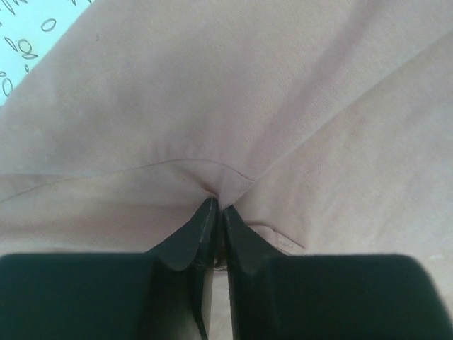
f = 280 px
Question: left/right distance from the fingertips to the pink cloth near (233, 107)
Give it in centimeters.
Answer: Right 0.7 centimetres.

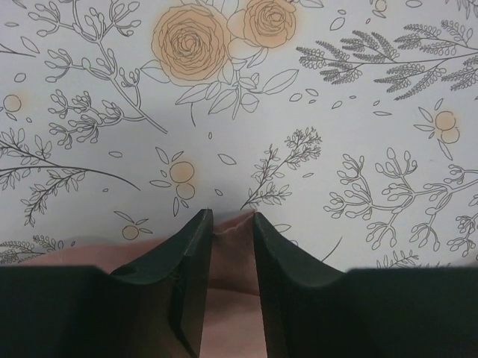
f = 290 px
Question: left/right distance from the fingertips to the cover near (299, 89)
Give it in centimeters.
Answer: Right 3.5 centimetres.

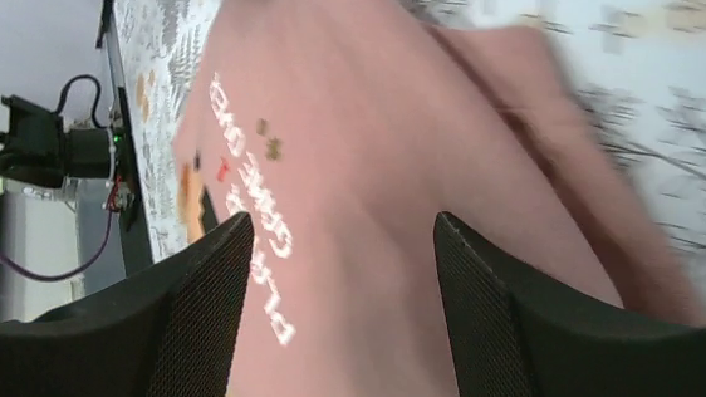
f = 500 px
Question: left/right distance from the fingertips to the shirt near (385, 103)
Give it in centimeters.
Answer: Right 1.4 centimetres.

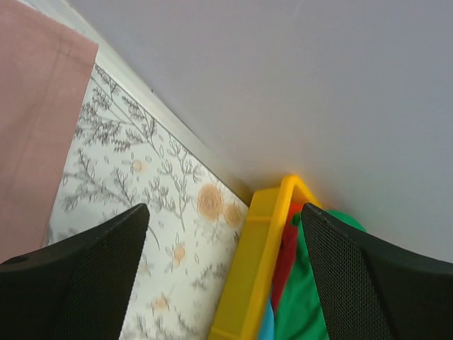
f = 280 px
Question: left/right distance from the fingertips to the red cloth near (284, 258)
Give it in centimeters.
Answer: Right 5.8 centimetres.

